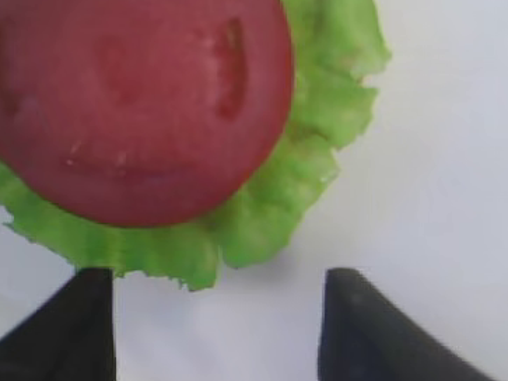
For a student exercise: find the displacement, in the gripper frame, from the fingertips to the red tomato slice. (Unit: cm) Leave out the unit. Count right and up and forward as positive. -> (-2.2, +3.8, +5.1)
